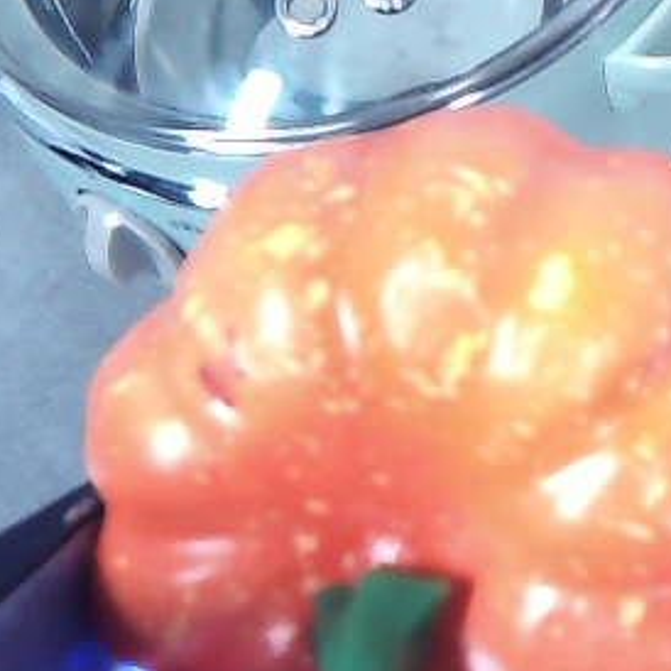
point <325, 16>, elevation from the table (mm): 23
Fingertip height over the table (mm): 238
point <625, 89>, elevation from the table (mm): 112
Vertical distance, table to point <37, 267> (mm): 0
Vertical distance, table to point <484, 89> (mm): 136
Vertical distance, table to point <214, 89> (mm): 28
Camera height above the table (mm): 369
